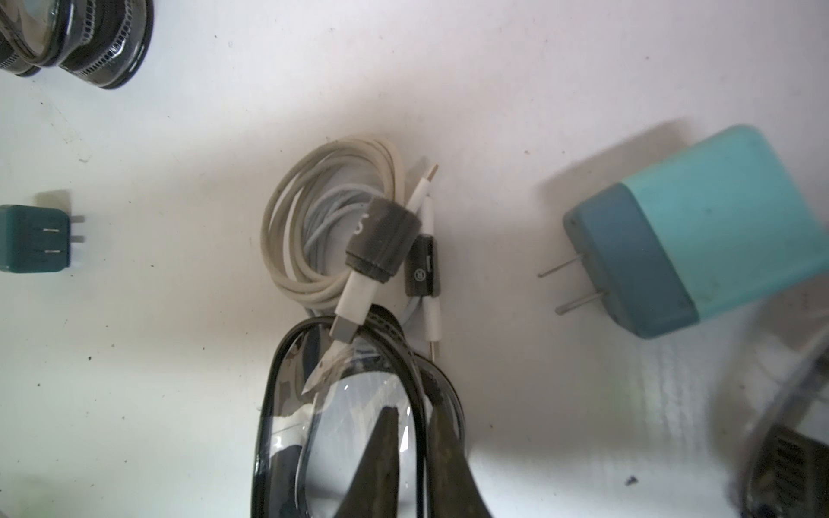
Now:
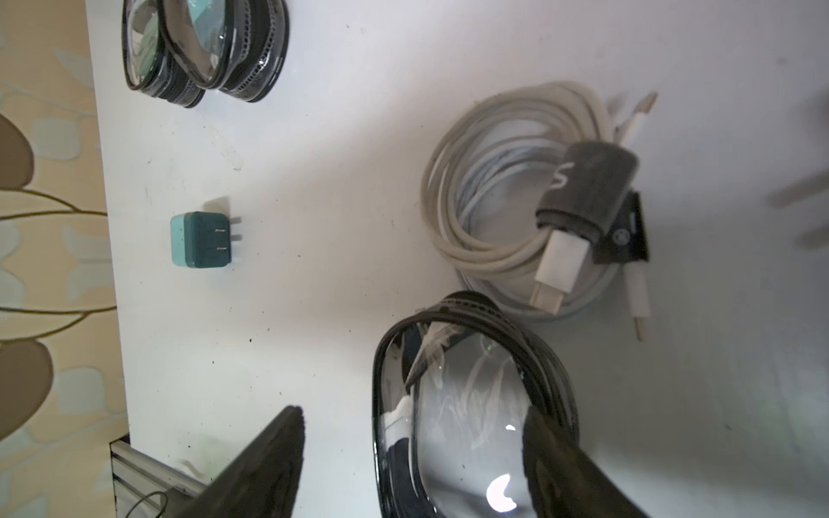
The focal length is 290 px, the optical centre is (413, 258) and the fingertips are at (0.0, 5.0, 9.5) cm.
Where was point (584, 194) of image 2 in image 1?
[371, 242]
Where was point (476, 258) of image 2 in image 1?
[302, 289]
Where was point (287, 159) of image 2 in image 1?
[144, 159]
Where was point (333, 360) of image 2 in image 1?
[185, 380]
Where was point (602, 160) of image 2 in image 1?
[386, 216]
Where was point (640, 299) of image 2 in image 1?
[433, 327]
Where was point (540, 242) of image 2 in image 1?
[344, 279]
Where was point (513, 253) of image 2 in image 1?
[327, 286]
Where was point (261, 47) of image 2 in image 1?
[112, 34]
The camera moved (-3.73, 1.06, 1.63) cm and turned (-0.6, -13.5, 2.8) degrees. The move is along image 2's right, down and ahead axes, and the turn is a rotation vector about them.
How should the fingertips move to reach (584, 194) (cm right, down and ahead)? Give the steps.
In image 1: (371, 242)
Lens distortion: small
Without the rotation = (371, 242) rotated by (0.6, 13.5, -2.8) degrees = (439, 239)
Parallax in x = 439 - 584 = -145 px
Pixels from centre = 439 - 413 = 26 px
Depth = (focal length * move right - pixels from centre * move ahead) / parallax = (290 * (-3.73) - 26 * 1.63) / (-145) = (-1081.7 - 42.38) / (-145) = -1124.08 / (-145) = 7.8 cm
Right of the camera = (x - centre x) * depth / focal length = (584 - 413) * 7.8 / 290 = 4.6 cm
Down from the camera = (y - centre y) * depth / focal length = (194 - 258) * 7.8 / 290 = -1.7 cm
Offset = (right, down, depth) - fingertips = (4.6, -1.7, 7.8) - (0.0, 5.0, 9.5) = (4.6, -6.7, -1.7) cm
Is that point where the fingertips would close? no
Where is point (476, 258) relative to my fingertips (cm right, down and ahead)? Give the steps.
In image 1: (302, 289)
Lens distortion: small
Without the rotation = (302, 289) rotated by (0.6, 13.5, -2.8) degrees = (377, 288)
Parallax in x = 377 - 476 = -99 px
Pixels from centre = 377 - 413 = -36 px
Depth = (focal length * move right - pixels from centre * move ahead) / parallax = (290 * (-3.73) - (-36) * 1.63) / (-99) = (-1081.7 - (-58.68)) / (-99) = -1023.02 / (-99) = 10.3 cm
Right of the camera = (x - centre x) * depth / focal length = (476 - 413) * 10.3 / 290 = 2.2 cm
Down from the camera = (y - centre y) * depth / focal length = (258 - 258) * 10.3 / 290 = 0.0 cm
Offset = (right, down, depth) - fingertips = (2.2, 0.0, 10.3) - (0.0, 5.0, 9.5) = (2.2, -5.0, 0.8) cm
Is that point where the fingertips would close? no
